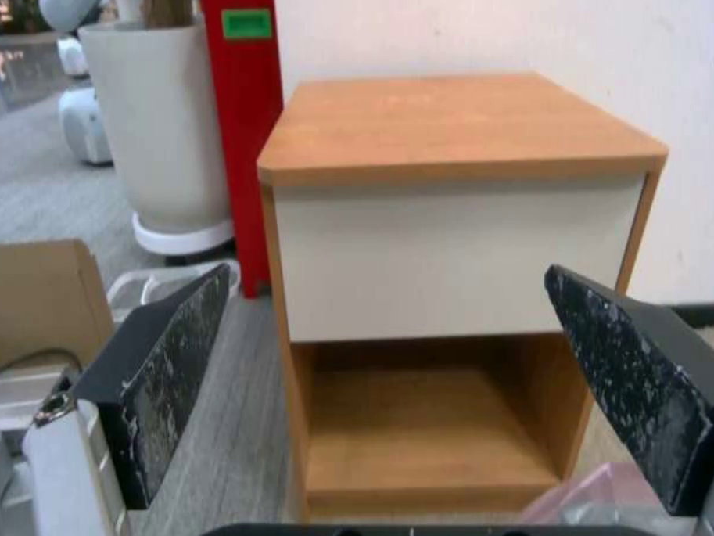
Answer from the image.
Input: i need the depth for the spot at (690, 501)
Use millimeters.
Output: 73 mm
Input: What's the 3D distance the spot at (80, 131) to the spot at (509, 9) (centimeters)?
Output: 180.3 cm
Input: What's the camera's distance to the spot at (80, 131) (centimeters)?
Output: 165.4 cm
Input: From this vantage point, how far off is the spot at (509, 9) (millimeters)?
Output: 620 mm
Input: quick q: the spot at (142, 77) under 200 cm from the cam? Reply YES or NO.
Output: YES
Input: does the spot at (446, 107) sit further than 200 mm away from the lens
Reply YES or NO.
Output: YES
